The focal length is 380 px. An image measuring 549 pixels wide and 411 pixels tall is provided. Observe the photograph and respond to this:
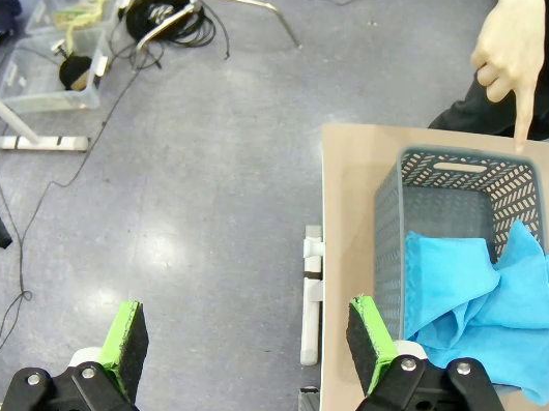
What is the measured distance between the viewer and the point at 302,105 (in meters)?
1.532

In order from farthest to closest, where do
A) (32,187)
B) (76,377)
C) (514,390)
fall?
(32,187), (514,390), (76,377)

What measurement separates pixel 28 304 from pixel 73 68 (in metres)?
1.071

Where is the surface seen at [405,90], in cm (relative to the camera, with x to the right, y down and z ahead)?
(59.3, -51.6, 157.5)

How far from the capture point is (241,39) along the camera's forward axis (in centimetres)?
160.9

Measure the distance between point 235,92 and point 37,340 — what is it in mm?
1330

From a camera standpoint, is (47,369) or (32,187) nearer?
(47,369)

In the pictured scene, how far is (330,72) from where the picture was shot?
5.177 feet

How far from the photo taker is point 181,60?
1.571 m

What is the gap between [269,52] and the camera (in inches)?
62.78

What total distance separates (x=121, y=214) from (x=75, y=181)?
272mm

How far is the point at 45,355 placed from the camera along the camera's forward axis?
1231 millimetres

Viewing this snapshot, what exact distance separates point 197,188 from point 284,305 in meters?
0.549

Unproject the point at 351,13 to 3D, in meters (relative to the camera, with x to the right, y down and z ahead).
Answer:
(0.387, -0.950, 1.678)

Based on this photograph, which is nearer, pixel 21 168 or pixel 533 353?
pixel 533 353

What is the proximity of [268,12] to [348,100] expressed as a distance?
0.605 m

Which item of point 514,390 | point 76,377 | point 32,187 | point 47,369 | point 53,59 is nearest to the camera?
point 76,377

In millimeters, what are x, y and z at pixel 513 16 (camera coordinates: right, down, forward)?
(254, -199, 305)

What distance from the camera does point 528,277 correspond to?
396 mm

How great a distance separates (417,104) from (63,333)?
1.782 metres

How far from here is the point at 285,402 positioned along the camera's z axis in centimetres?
124.0

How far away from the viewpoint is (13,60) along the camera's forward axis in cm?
141.6
